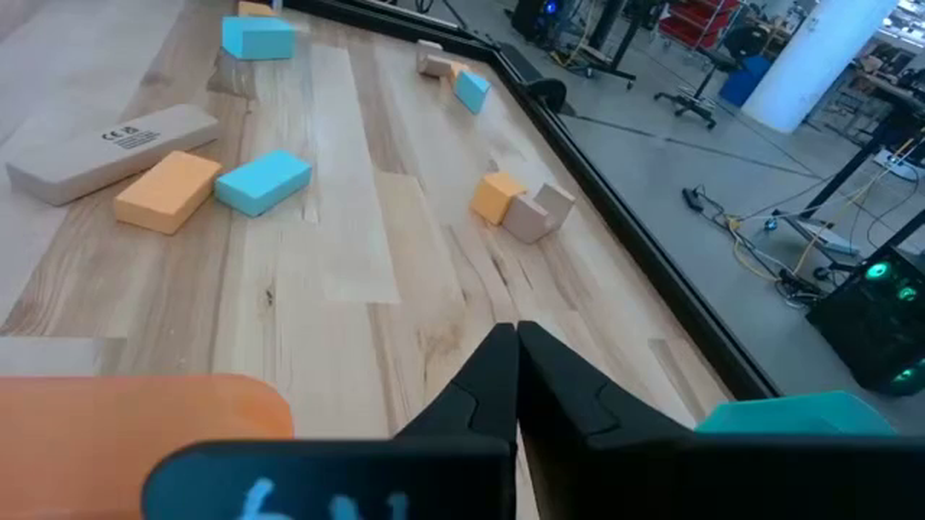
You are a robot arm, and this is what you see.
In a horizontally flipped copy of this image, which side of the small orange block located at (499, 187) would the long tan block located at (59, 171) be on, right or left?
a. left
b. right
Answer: b
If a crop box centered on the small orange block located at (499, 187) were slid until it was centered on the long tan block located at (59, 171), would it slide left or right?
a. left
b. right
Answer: a
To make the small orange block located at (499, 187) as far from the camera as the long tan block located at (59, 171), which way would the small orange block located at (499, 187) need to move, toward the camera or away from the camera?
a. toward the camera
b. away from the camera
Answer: a
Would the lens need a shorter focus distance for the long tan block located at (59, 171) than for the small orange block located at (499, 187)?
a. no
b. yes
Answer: b
